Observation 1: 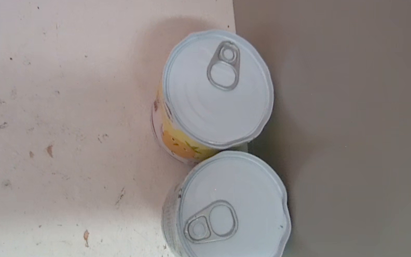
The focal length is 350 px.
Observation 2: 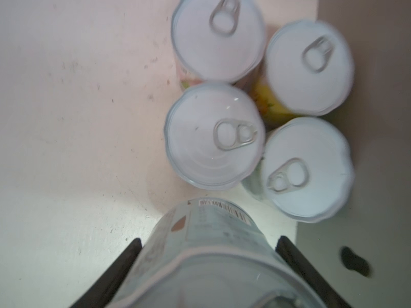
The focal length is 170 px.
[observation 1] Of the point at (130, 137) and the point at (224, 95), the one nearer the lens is the point at (224, 95).
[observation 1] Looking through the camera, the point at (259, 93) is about 9 inches away.
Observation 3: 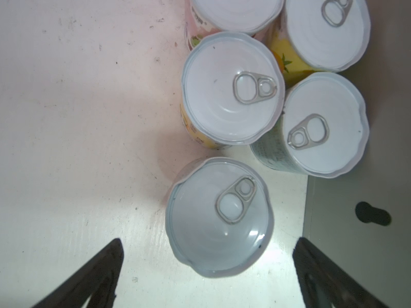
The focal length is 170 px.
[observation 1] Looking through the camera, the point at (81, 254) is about 9 inches away.
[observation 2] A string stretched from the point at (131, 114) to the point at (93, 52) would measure 3 inches.
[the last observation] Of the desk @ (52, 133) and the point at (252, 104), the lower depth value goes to the point at (252, 104).
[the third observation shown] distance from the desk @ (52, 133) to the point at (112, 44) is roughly 4 inches
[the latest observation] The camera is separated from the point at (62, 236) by 6 inches.
